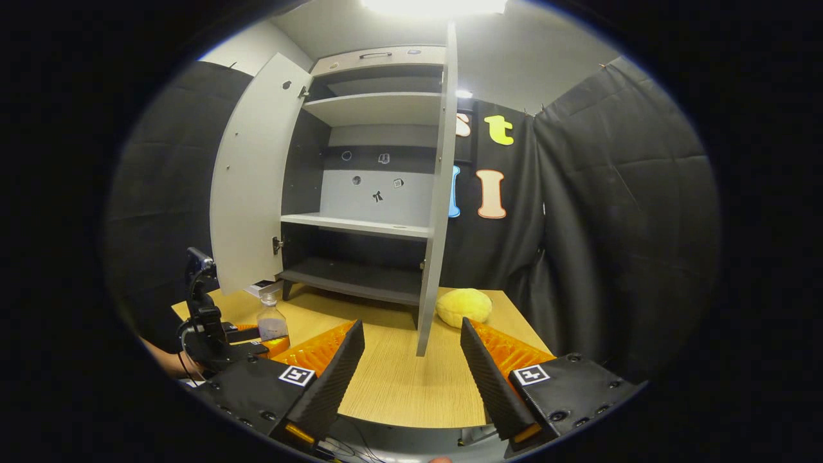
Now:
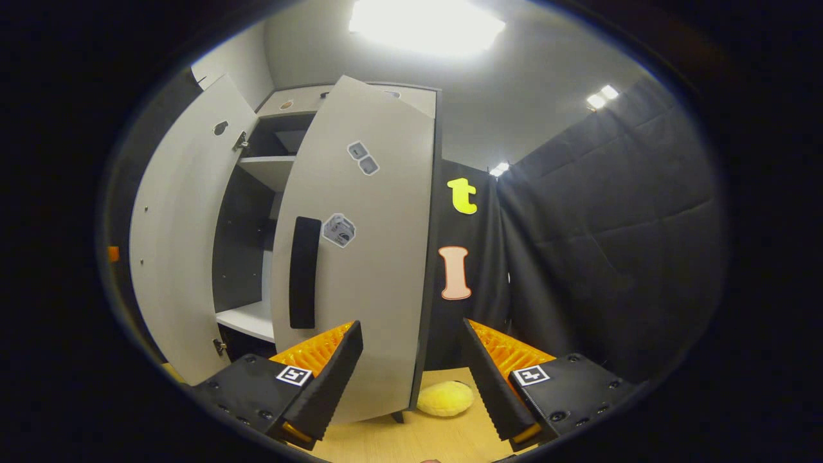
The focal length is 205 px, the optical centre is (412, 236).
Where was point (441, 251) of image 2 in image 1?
[478, 173]
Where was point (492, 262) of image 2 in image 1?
[528, 188]
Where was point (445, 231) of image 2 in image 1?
[482, 157]
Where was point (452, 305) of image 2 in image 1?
[488, 223]
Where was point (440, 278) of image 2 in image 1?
[476, 199]
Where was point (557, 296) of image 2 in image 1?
[584, 225]
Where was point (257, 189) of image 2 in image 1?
[317, 125]
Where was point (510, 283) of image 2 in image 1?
[544, 207]
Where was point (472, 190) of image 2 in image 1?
[508, 126]
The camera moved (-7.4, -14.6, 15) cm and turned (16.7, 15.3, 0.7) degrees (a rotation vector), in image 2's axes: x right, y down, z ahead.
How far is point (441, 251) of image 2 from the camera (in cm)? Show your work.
Match in image 1: (478, 173)
Lens distortion: too large to triangulate
Depth by eye: about 99.0 cm
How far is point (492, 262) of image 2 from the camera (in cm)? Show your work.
Match in image 1: (528, 188)
Lens distortion: too large to triangulate
Depth by eye: about 106.9 cm
